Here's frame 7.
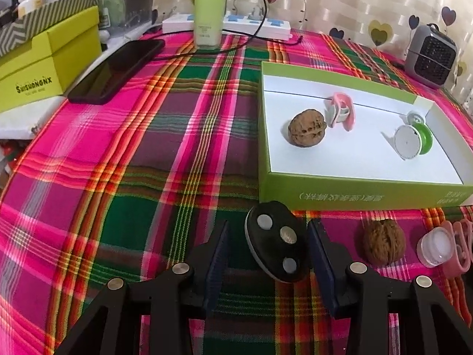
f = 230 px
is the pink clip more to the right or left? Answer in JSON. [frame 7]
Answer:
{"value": "right"}
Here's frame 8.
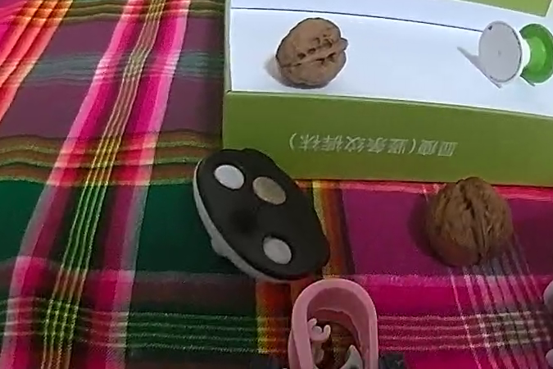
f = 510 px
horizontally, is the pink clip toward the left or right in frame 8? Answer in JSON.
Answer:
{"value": "right"}
